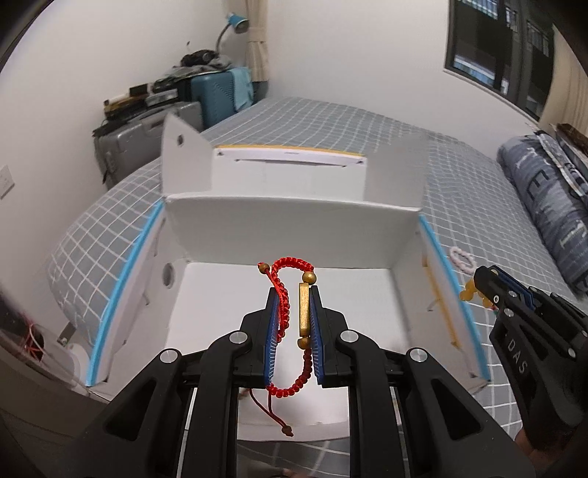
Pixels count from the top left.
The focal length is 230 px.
Q1. What is the distance between the camera and the bed at pixel <331, 118> (centimetres)?
A1. Its depth is about 93.2 cm.

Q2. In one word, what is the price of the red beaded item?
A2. Unknown

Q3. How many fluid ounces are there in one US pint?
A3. 16 US fluid ounces

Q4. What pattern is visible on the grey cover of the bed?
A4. A grid of light lines

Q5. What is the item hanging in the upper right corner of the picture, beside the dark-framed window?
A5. A curtain

Q6. Quick one: the open white box at pixel <279, 235> or the point at <255, 89>, which is farther out from the camera?
A6. The point at <255, 89> lies farther out.

